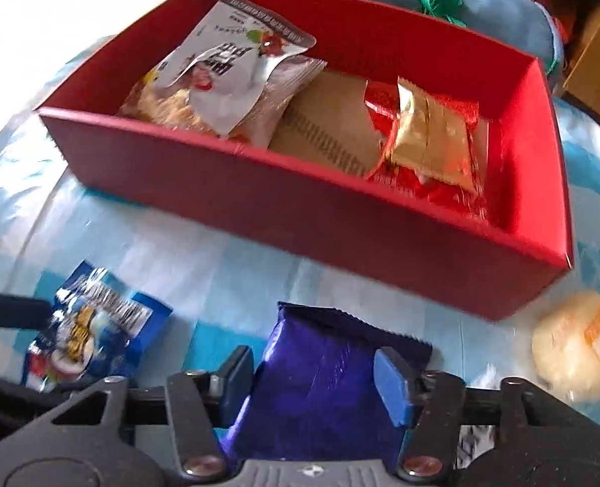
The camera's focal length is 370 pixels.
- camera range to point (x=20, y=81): 776 mm
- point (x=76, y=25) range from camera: 915 mm
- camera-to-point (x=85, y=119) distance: 159 mm
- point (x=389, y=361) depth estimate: 109 mm
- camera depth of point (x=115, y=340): 160 mm
